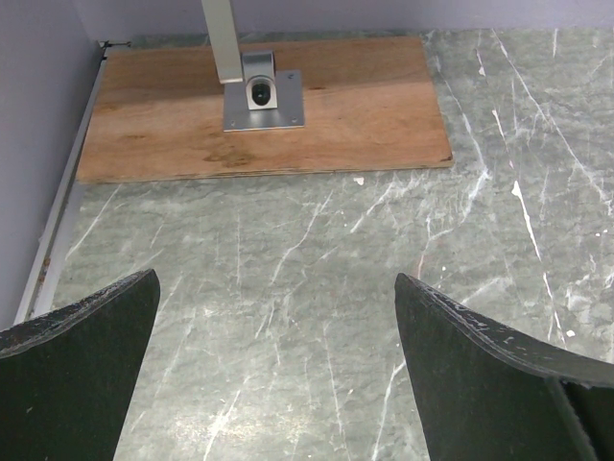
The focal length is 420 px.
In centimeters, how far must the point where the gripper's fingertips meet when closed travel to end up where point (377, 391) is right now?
26.8

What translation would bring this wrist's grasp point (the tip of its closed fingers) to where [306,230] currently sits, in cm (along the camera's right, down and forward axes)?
(1.1, -1.8, 30.3)

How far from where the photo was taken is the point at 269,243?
44.5 centimetres

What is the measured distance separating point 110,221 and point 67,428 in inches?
16.17

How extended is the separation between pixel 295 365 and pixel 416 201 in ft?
0.734

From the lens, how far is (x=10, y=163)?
17.07 inches

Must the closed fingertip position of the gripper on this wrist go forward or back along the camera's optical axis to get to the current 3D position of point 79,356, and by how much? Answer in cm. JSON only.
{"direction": "back", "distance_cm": 5.6}

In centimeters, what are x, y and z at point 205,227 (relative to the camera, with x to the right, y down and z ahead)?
(-11.2, -0.4, 45.5)

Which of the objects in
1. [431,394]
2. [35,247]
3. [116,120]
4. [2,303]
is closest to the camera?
[431,394]

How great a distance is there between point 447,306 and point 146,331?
9.7 centimetres

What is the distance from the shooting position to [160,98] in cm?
53.1

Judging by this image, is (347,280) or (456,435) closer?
(456,435)

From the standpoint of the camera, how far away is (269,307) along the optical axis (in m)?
0.410

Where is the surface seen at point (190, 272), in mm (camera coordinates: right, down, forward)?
(-122, 44, 429)

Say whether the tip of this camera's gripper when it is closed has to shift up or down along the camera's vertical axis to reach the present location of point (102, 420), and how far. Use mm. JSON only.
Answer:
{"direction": "down", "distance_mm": 31}

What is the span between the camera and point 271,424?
35.9 centimetres

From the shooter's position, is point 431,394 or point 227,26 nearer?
point 431,394

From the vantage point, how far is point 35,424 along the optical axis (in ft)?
0.253

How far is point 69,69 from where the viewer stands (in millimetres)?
542

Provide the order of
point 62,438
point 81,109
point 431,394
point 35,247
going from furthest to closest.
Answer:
point 81,109 → point 35,247 → point 431,394 → point 62,438

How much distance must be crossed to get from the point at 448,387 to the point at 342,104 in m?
0.469

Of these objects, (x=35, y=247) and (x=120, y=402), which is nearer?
(x=120, y=402)

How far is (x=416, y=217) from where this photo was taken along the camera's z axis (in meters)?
0.459

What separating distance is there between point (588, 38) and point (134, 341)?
2.377 ft

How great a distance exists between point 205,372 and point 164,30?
0.505 m

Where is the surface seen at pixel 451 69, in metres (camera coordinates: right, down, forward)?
(0.197, -0.219, 0.571)

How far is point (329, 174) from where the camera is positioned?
487 mm
